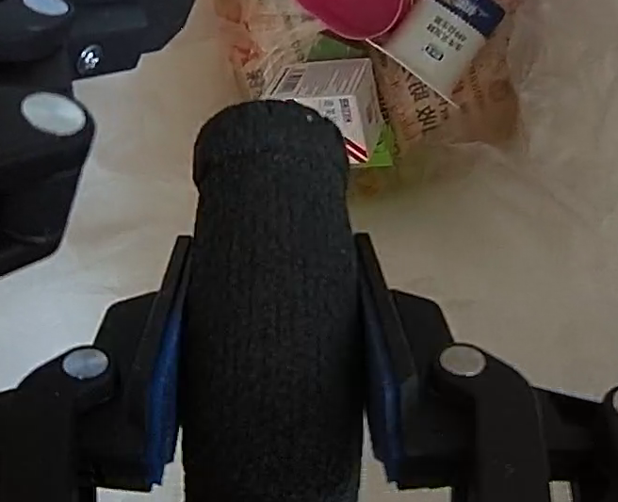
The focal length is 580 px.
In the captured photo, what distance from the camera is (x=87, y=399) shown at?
0.246 ft

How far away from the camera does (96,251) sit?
0.22 m

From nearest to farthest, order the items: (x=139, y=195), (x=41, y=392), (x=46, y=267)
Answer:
(x=41, y=392)
(x=46, y=267)
(x=139, y=195)

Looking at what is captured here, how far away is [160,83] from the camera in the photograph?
28.7 centimetres

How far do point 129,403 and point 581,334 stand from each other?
0.360ft

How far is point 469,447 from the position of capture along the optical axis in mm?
71

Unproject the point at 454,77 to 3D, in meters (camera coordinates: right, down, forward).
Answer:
(0.078, -0.089, 0.290)

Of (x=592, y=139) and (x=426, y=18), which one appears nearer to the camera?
(x=592, y=139)

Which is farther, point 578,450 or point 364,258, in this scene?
point 364,258

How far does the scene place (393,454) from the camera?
76 millimetres

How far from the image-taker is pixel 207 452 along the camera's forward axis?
0.09 meters

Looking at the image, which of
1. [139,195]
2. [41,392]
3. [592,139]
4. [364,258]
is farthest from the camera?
[139,195]

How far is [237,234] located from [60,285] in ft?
0.41

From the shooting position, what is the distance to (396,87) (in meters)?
0.33

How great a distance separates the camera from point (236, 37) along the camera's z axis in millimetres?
349

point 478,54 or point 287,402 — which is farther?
point 478,54

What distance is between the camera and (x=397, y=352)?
8.6 centimetres

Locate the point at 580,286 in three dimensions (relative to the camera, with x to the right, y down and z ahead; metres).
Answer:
(0.073, 0.013, 0.146)

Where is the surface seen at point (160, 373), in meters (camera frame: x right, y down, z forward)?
(-0.021, 0.019, 0.083)

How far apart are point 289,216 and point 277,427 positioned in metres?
0.04

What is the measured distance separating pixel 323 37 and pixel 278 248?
27.7cm

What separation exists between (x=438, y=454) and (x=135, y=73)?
0.25 m

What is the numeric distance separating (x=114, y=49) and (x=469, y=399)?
7.7 cm
